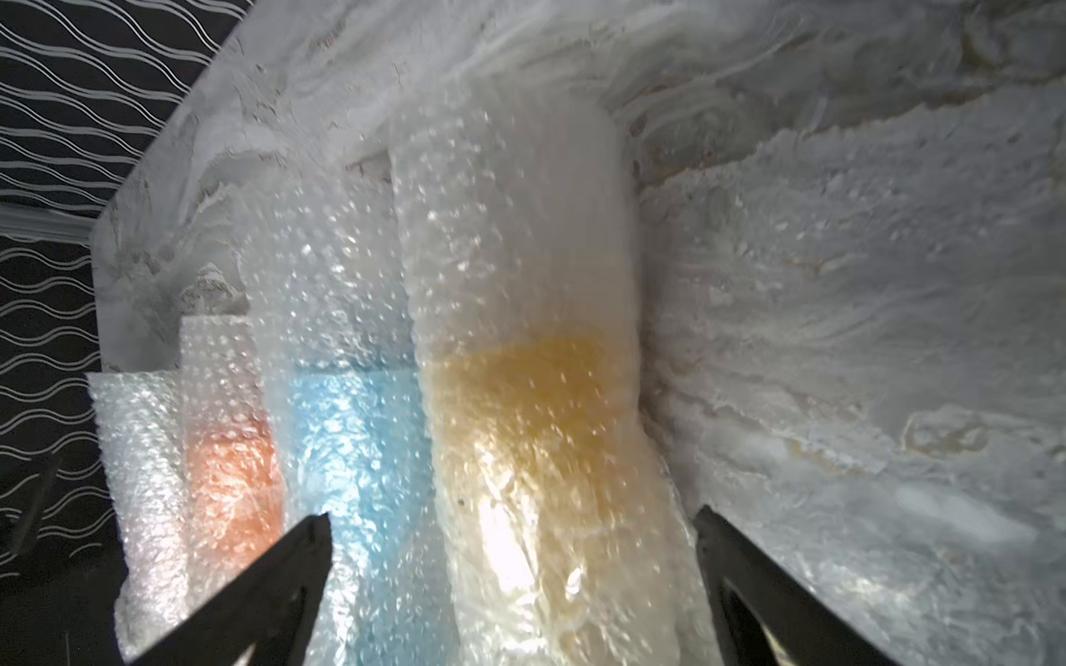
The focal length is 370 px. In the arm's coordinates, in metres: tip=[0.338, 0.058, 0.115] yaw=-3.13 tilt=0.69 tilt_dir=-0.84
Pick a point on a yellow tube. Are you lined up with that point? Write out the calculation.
Yellow tube: at (537, 462)
Going straight down, the gripper lands at: (567, 495)
Gap right in the image ≈ -0.009 m
Gap up in the image ≈ 0.009 m
Image right, in the arm's axes = (cos(yaw), sin(yaw)) = (cos(-3.13), sin(-3.13)) = (-1.000, -0.012)
Image up, in the arm's axes = (-sin(yaw), cos(yaw)) = (0.012, -1.000)
Move = gap right · image right + gap up · image up = -0.009 · (-1.000, -0.012) + 0.009 · (0.012, -1.000) = (0.009, -0.009) m
New position = tip + move = (0.338, 0.058) + (0.009, -0.009) = (0.347, 0.049) m
Distance to move = √(0.009² + (-0.009)²) = 0.013 m
Lined up (within 0.02 m)? 0.013 < 0.02, so yes
